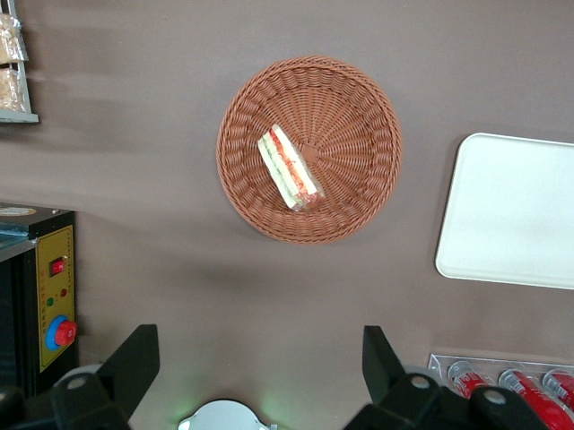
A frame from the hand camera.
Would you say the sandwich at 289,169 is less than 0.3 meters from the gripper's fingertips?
No
